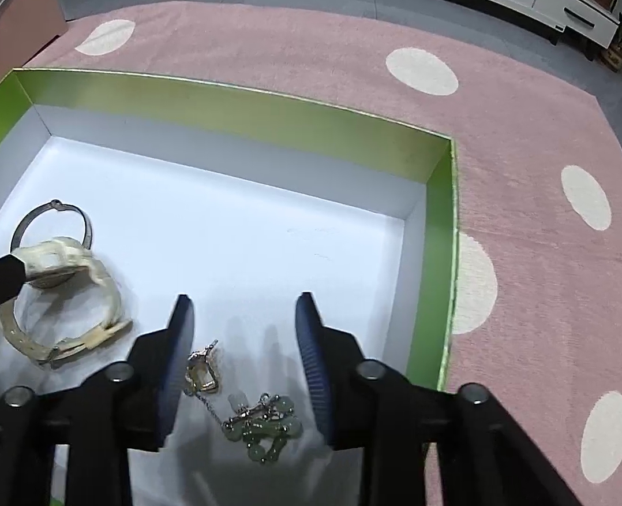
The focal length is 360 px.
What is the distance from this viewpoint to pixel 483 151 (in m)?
0.25

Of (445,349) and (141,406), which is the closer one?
(141,406)

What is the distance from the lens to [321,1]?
1152 millimetres

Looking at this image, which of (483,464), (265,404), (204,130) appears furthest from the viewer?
(204,130)

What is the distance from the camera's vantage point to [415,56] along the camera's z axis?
29.8 cm

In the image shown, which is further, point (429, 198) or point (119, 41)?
point (119, 41)

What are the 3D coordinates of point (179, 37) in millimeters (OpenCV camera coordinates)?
(-121, -208, 280)

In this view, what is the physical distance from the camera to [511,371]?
0.18m

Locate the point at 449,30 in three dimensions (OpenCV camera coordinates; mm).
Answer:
(609, -864, 1165)

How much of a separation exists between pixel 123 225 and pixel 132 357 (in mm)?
135

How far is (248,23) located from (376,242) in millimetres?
253

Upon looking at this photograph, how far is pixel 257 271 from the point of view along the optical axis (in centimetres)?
18.9

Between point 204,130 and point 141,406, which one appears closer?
point 141,406

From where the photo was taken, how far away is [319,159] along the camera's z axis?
0.594 feet

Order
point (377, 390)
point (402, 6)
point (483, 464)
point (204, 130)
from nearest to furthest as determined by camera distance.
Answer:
point (483, 464)
point (377, 390)
point (204, 130)
point (402, 6)

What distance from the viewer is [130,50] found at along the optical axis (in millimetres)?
267

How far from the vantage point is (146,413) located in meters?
0.07

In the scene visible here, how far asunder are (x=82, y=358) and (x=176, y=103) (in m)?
0.15

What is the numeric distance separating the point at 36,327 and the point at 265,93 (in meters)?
0.18

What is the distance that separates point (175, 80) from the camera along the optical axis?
14.9 centimetres

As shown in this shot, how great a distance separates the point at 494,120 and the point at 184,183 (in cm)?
26.3

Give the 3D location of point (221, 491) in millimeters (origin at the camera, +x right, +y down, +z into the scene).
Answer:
(-36, 115, 138)
